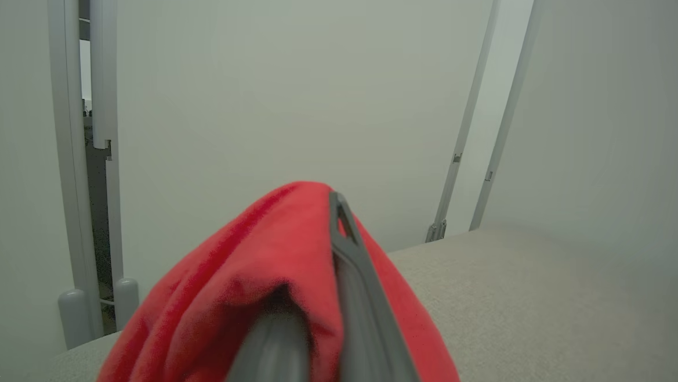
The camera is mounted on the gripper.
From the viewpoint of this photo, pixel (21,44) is 12.8 inches away.
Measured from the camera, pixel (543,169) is 36.6 inches away.
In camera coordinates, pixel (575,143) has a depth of 33.2 inches.
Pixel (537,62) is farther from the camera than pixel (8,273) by 20.8 inches.
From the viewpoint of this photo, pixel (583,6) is 31.0 inches away.
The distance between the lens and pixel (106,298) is 19.5 inches.
